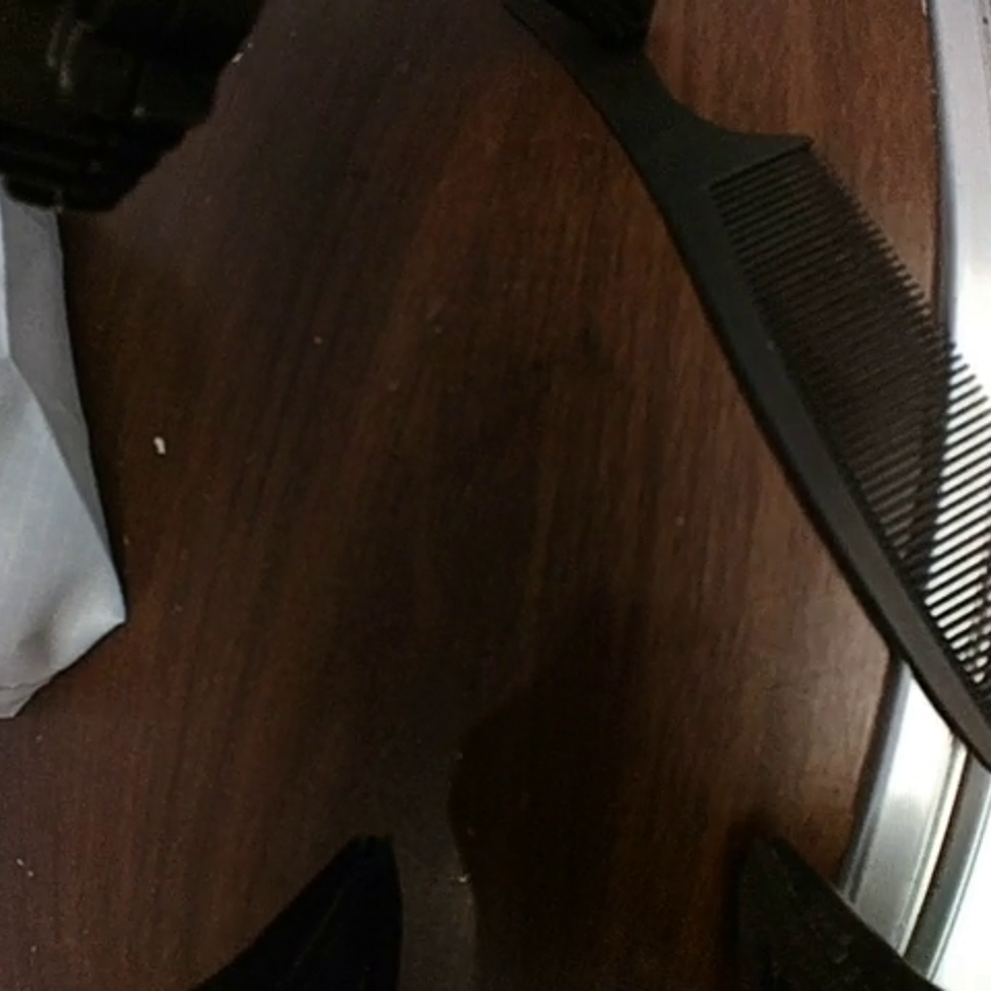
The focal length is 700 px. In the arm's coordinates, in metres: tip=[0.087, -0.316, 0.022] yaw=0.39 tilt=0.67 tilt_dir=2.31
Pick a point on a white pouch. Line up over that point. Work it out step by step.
White pouch: at (1, 583)
Going straight down, the gripper lands at: (589, 855)
Offset right in the image ≈ -0.114 m
Offset up in the image ≈ 0.041 m
Image right, in the arm's axes = (cos(yaw), sin(yaw)) = (cos(0.39), sin(0.39)) = (0.925, 0.380)
Image up, in the arm's axes = (-sin(yaw), cos(yaw)) = (-0.380, 0.925)
Move = offset right × image right + offset up × image up = -0.114 × (0.925, 0.380) + 0.041 × (-0.380, 0.925) = (-0.121, -0.005) m
Goal = tip + move = (0.087, -0.316) + (-0.121, -0.005) = (-0.034, -0.321) m
Length of the move = √((-0.121)² + (-0.005)²) = 0.121 m
Lined up already (within 0.02 m)? 0.121 ≥ 0.02, so no
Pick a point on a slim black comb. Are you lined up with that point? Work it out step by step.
Slim black comb: at (913, 484)
Going straight down, the gripper lands at: (589, 855)
Offset right in the image ≈ 0.053 m
Offset up in the image ≈ 0.059 m
Image right, in the arm's axes = (cos(yaw), sin(yaw)) = (cos(0.39), sin(0.39)) = (0.925, 0.380)
Image up, in the arm's axes = (-sin(yaw), cos(yaw)) = (-0.380, 0.925)
Move = offset right × image right + offset up × image up = 0.053 × (0.925, 0.380) + 0.059 × (-0.380, 0.925) = (0.027, 0.075) m
Goal = tip + move = (0.087, -0.316) + (0.027, 0.075) = (0.114, -0.241) m
Length of the move = √(0.027² + 0.075²) = 0.080 m
Lined up (within 0.02 m)? 0.080 ≥ 0.02, so no
